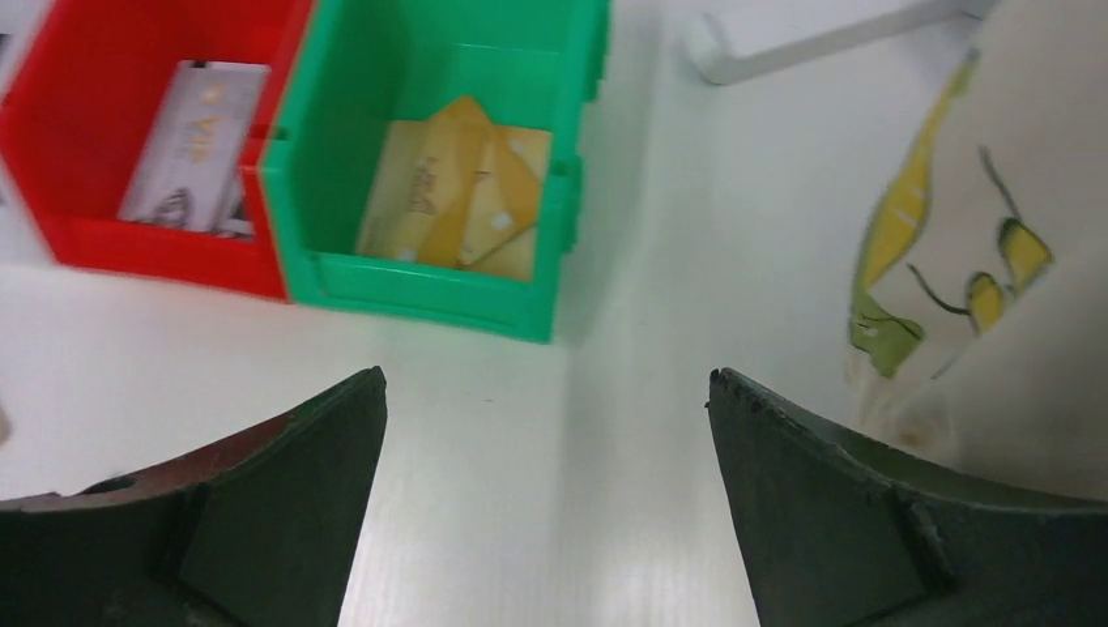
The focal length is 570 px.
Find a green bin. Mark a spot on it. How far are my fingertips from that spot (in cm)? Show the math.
Where the fingertips would meet: pixel (545, 379), depth ≈ 15.0 cm
Green bin: pixel (397, 55), depth ≈ 29.7 cm
Ahead = object depth - fingertip depth = 29.7 - 15.0 = 14.7 cm
Right of the fingertips ≈ -7.9 cm
Down from the fingertips ≈ -15.4 cm
Distance = √(ahead² + right² + down²) = √(14.7² + (-7.9)² + (-15.4)²) = 22.7 cm
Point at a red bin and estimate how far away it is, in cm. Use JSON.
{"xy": [109, 48], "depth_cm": 26.7}
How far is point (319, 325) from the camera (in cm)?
28.1
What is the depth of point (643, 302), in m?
0.27
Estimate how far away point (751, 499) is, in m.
0.12
